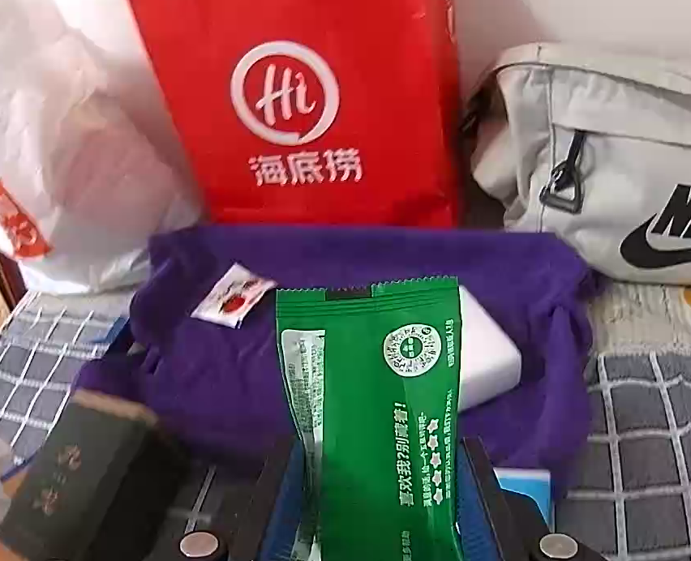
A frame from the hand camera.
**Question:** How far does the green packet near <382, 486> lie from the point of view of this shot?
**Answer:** It's roughly 10.8 cm from the lens.

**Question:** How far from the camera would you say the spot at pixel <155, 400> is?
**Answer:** Its depth is about 35.0 cm.

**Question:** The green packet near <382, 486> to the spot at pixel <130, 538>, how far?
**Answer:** roughly 22.1 cm

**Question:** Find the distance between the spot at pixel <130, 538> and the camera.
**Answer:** Close to 24.8 cm.

